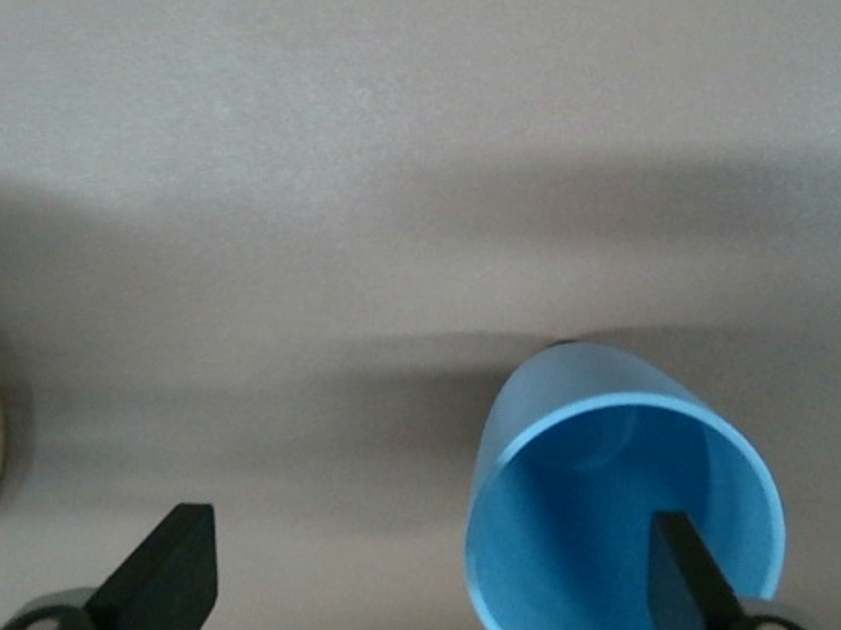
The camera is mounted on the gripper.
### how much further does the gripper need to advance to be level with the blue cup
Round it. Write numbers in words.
Twelve centimetres.

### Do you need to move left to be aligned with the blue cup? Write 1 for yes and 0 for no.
0

